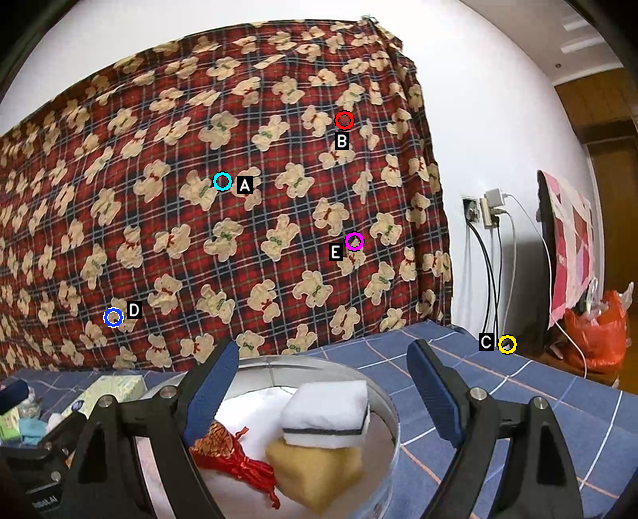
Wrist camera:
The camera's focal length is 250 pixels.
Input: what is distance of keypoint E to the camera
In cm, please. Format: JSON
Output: {"result_cm": 47.0}
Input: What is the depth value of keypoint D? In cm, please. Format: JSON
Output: {"result_cm": 33.6}
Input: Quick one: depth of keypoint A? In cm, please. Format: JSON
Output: {"result_cm": 39.1}
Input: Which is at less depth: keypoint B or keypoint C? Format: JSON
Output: {"result": "keypoint B"}
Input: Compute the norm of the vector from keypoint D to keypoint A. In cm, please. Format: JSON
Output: {"result_cm": 33.7}
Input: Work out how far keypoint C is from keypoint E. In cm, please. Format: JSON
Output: {"result_cm": 69.6}
